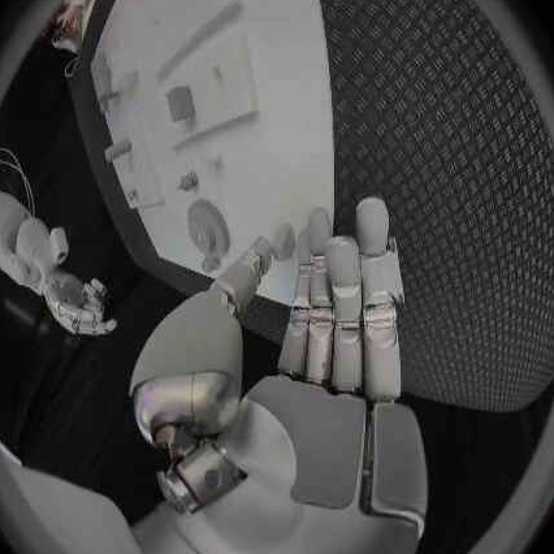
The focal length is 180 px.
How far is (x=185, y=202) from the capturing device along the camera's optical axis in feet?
0.65

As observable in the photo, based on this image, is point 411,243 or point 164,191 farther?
point 164,191

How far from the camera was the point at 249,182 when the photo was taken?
0.469ft

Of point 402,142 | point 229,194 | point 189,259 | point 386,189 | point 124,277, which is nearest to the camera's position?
point 402,142

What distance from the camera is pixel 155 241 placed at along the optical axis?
32.2 centimetres

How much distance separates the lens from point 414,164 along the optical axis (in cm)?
8.0

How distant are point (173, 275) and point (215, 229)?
0.27 m

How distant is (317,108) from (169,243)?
307 millimetres

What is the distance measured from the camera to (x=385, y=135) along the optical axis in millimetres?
81

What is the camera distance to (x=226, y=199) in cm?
16.5

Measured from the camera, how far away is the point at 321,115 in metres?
0.09

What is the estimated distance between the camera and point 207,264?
0.22 meters

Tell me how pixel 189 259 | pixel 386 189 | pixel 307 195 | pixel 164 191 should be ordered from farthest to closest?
1. pixel 189 259
2. pixel 164 191
3. pixel 307 195
4. pixel 386 189

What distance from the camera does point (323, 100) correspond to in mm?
85

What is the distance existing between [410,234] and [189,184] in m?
0.20

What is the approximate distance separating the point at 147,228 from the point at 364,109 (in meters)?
0.41

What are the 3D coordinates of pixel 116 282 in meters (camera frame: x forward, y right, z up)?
(0.902, -1.114, -0.036)

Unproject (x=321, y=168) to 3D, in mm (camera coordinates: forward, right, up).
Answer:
(111, 32, 61)

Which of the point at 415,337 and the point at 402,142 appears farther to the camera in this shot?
the point at 415,337

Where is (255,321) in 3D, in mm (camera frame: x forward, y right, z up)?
(275, -34, -57)

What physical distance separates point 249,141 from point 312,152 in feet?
0.17

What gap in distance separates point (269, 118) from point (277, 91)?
17 millimetres

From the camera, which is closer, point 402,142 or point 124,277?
point 402,142
